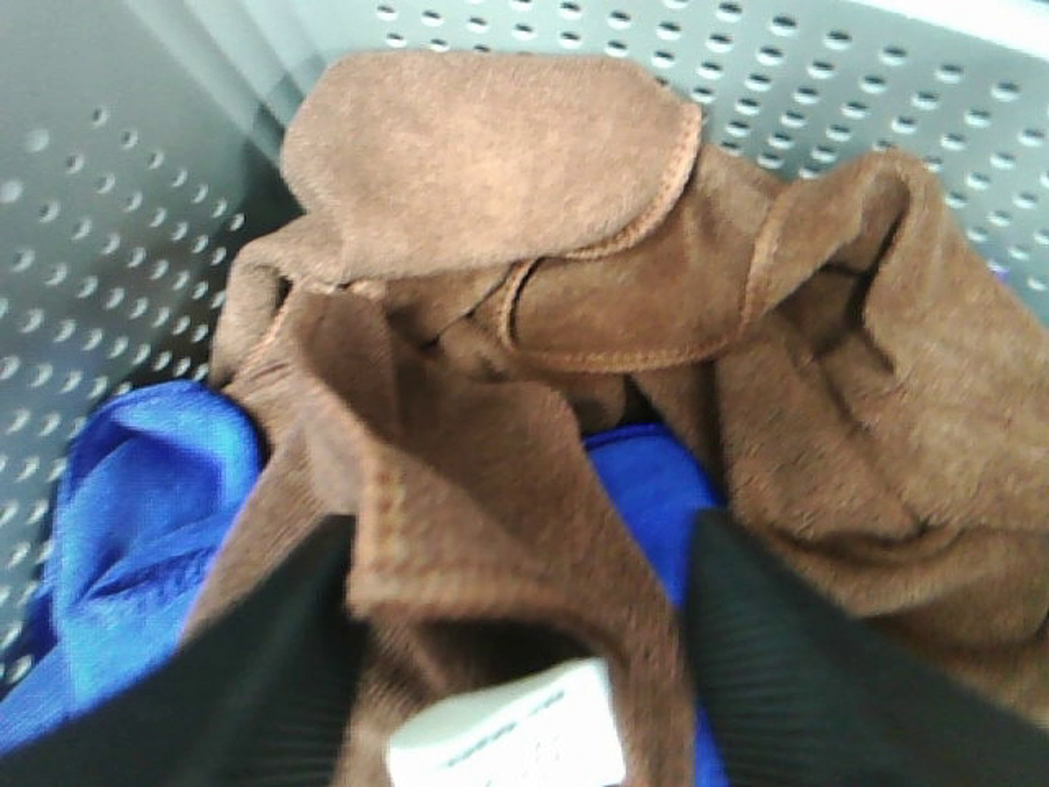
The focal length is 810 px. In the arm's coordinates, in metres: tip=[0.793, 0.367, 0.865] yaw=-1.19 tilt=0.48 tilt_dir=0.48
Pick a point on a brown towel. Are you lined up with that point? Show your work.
Brown towel: pixel (813, 328)
Spot straight below the gripper: (521, 570)
Offset right in the image: about 0.069 m
Offset up in the image: about 0.049 m
Image right, in the arm's axes = (cos(yaw), sin(yaw)) = (cos(-1.19), sin(-1.19)) = (0.372, -0.928)
Image up, in the arm's axes = (-sin(yaw), cos(yaw)) = (0.928, 0.372)
Move = offset right * image right + offset up * image up = 0.069 * (0.372, -0.928) + 0.049 * (0.928, 0.372) = (0.071, -0.046) m
Target = tip + move = (0.793, 0.367) + (0.071, -0.046) = (0.864, 0.321) m
Distance to move = sqrt(0.071^2 + (-0.046)^2) = 0.085 m
Lined up (within 0.02 m)? 0.085 >= 0.02, so no
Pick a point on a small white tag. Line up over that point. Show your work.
Small white tag: pixel (533, 730)
Spot straight below the gripper: (521, 570)
Offset right in the image: about 0.002 m
Offset up in the image: about -0.024 m
Image right, in the arm's axes = (cos(yaw), sin(yaw)) = (cos(-1.19), sin(-1.19)) = (0.372, -0.928)
Image up, in the arm's axes = (-sin(yaw), cos(yaw)) = (0.928, 0.372)
Move = offset right * image right + offset up * image up = 0.002 * (0.372, -0.928) + (-0.024) * (0.928, 0.372) = (-0.022, -0.011) m
Target = tip + move = (0.793, 0.367) + (-0.022, -0.011) = (0.771, 0.356) m
Distance to move = sqrt((-0.022)^2 + (-0.011)^2) = 0.025 m
Lined up already (within 0.02 m)? 0.025 >= 0.02, so no
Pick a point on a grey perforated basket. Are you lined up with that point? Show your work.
Grey perforated basket: pixel (148, 110)
Spot straight below the gripper: (521, 570)
Offset right in the image: about -0.079 m
Offset up in the image: about 0.087 m
Image right, in the arm's axes = (cos(yaw), sin(yaw)) = (cos(-1.19), sin(-1.19)) = (0.372, -0.928)
Image up, in the arm's axes = (-sin(yaw), cos(yaw)) = (0.928, 0.372)
Move = offset right * image right + offset up * image up = -0.079 * (0.372, -0.928) + 0.087 * (0.928, 0.372) = (0.051, 0.106) m
Target = tip + move = (0.793, 0.367) + (0.051, 0.106) = (0.844, 0.473) m
Distance to move = sqrt(0.051^2 + 0.106^2) = 0.118 m
Lined up (within 0.02 m)? 0.118 >= 0.02, so no
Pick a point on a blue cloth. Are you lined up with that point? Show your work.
Blue cloth: pixel (166, 463)
Spot straight below the gripper: (521, 570)
Offset right in the image: about -0.086 m
Offset up in the image: about 0.014 m
Image right, in the arm's axes = (cos(yaw), sin(yaw)) = (cos(-1.19), sin(-1.19)) = (0.372, -0.928)
Image up, in the arm's axes = (-sin(yaw), cos(yaw)) = (0.928, 0.372)
Move = offset right * image right + offset up * image up = -0.086 * (0.372, -0.928) + 0.014 * (0.928, 0.372) = (-0.019, 0.085) m
Target = tip + move = (0.793, 0.367) + (-0.019, 0.085) = (0.774, 0.452) m
Distance to move = sqrt((-0.019)^2 + 0.085^2) = 0.087 m
Lined up (within 0.02 m)? 0.087 >= 0.02, so no
